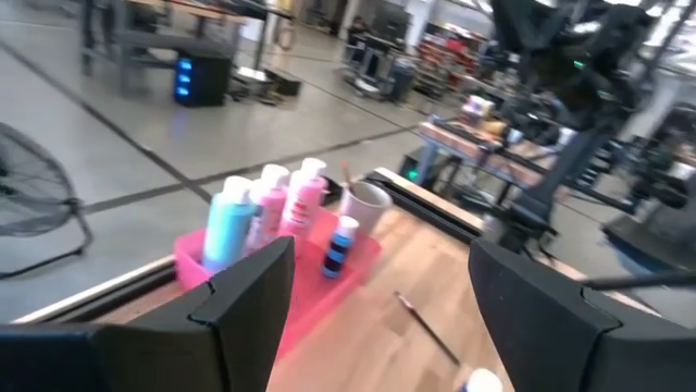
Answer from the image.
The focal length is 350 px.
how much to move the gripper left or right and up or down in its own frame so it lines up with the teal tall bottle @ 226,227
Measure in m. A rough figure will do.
Left: 0.15 metres; down: 0.11 metres.
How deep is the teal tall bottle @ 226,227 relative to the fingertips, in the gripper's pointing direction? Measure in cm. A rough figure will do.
Approx. 27 centimetres.
